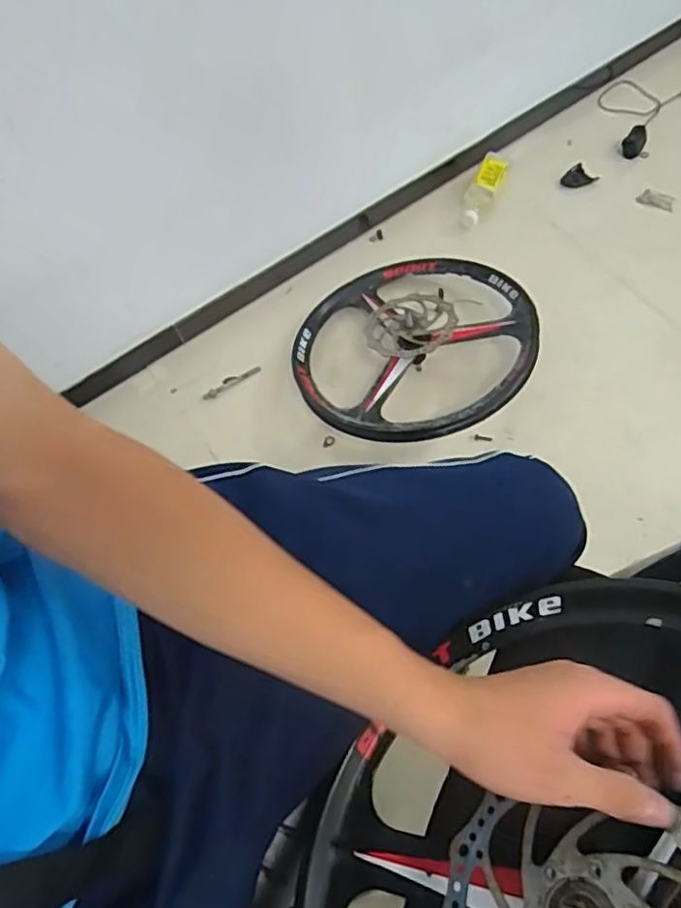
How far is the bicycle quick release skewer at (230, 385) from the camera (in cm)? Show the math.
Edge pixels: (201, 399), (258, 366)
Actual span ≈ 11.7 cm
Apparent span = √((258 - 201)² + (399 - 366)²) = 66 px
Focal length ≈ 620 px
Depth = focal length × actual span / apparent span = 620 × 11.7 / 66 = 109.9 cm
